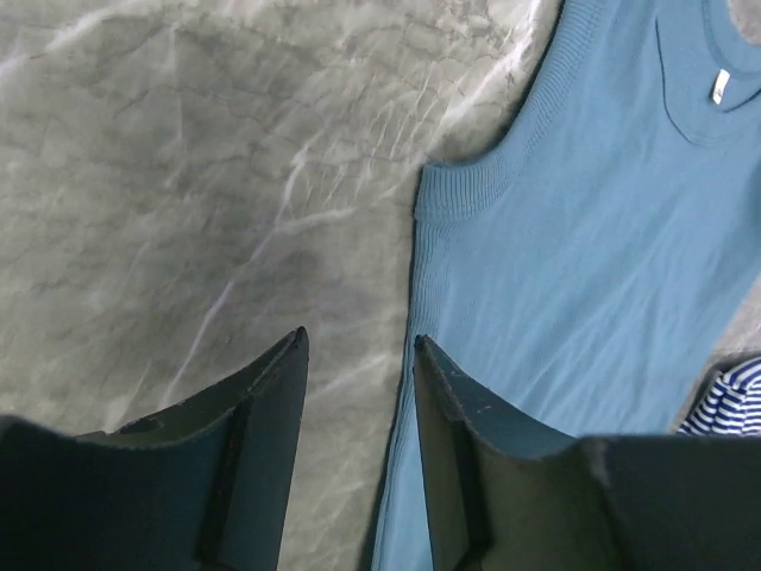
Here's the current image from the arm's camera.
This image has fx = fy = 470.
How much space is there between your fingertips and the teal cloth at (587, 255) (mm)? Answer: 164
Ignoring left-right and up-down, how far ahead of the fingers along the gripper's axis is the white label (mm)? Answer: 178
The white label - right of the hand or not? (Y/N) Answer: Y
